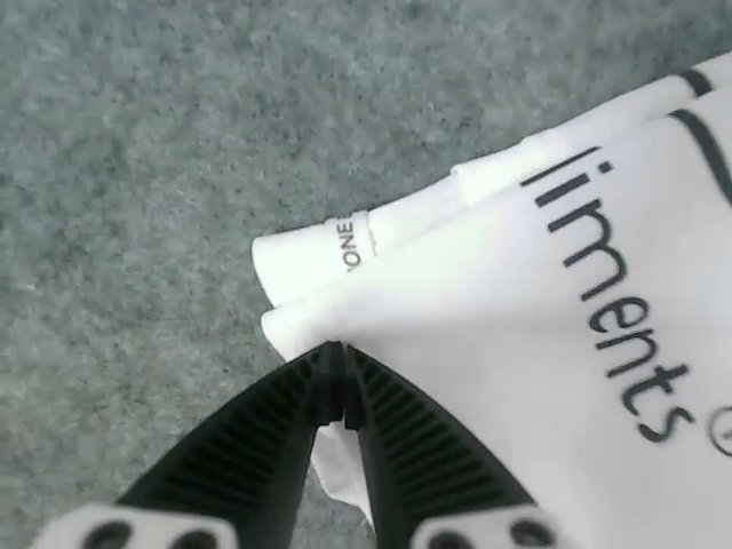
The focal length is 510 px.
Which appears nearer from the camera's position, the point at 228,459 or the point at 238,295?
the point at 228,459

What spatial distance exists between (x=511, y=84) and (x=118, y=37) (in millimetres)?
94

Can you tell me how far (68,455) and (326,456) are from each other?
0.230 feet

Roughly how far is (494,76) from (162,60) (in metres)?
0.080

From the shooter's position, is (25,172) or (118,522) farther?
(25,172)

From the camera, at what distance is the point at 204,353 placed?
0.136 m

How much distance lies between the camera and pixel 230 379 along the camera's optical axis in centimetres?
13.8

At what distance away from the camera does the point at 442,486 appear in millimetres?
87

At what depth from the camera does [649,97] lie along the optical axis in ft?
0.383

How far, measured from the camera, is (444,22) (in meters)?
0.123

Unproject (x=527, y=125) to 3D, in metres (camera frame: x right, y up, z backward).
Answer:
(0.038, 0.037, -0.128)

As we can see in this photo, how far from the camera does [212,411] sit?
0.456ft

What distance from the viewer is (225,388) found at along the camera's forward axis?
138mm

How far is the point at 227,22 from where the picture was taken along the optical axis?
12.2 cm

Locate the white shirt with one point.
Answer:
(515, 344)

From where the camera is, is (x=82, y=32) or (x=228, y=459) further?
(x=82, y=32)

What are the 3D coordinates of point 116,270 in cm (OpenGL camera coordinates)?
(-6.5, 0.1, -13.1)

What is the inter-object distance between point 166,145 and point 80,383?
0.214 ft
